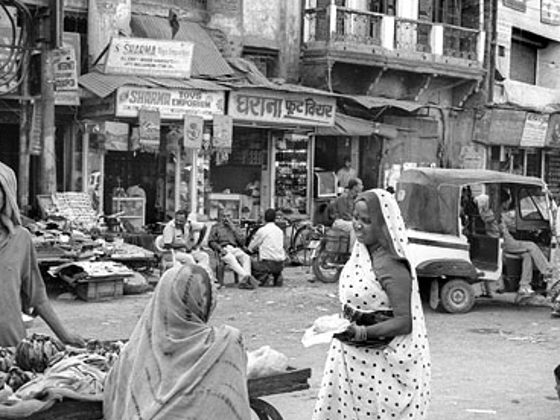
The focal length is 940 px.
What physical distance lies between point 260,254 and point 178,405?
11.3 metres

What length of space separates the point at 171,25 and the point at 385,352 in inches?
625

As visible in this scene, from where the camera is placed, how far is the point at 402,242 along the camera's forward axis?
4.80 meters

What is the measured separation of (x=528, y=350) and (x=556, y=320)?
258 cm

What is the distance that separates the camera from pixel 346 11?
22588 mm

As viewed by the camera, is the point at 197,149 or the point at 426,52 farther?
the point at 426,52

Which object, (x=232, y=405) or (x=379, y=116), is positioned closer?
(x=232, y=405)

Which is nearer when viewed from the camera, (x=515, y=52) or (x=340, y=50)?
(x=340, y=50)

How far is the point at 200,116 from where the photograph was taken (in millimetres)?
18013

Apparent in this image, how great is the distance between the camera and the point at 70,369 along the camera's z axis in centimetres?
415

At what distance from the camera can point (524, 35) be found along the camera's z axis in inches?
1186

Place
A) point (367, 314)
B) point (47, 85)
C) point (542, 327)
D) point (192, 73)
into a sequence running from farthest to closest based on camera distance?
point (192, 73), point (47, 85), point (542, 327), point (367, 314)

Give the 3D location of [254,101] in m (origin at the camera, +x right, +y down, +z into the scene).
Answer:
(-0.53, -2.27, 19.70)

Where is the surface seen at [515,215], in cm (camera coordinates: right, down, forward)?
(352, 8, 1421)

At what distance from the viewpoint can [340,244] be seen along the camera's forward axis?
1552 centimetres

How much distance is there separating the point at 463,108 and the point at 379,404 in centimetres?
2315

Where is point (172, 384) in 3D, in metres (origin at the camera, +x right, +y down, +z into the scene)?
(-0.44, 0.71, 3.82)

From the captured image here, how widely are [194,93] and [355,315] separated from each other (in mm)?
14059

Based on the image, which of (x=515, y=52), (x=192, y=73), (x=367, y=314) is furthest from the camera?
(x=515, y=52)

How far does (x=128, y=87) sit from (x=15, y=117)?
2.39 meters

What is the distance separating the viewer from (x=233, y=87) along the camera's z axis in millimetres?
19143

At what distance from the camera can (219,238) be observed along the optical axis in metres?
16.2

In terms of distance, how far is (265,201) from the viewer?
22.2 meters
